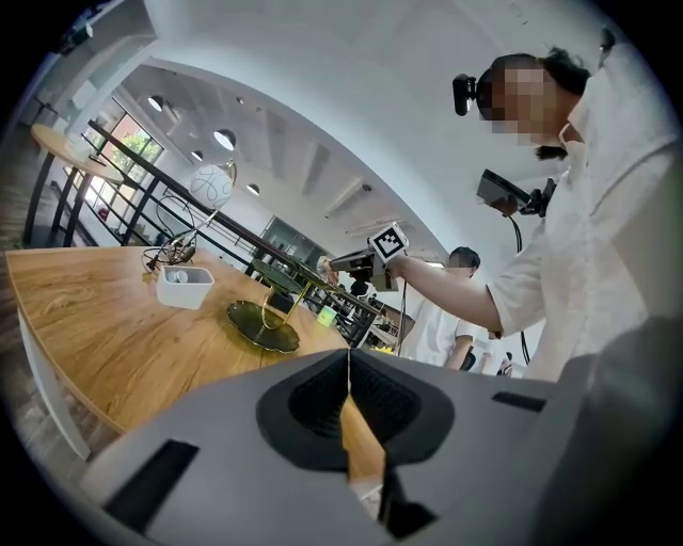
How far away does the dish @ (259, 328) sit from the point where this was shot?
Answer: About 0.456 meters
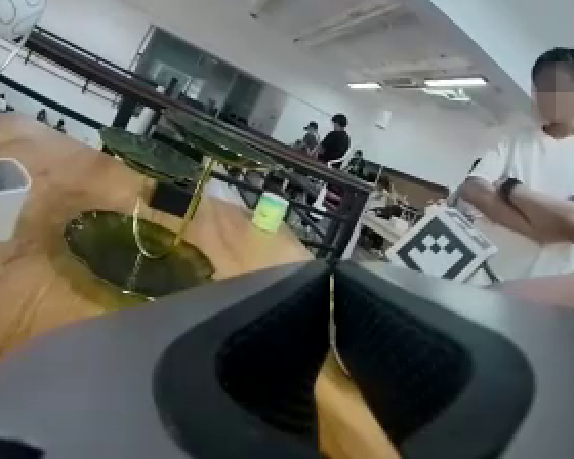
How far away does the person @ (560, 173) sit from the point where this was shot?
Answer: About 0.688 meters
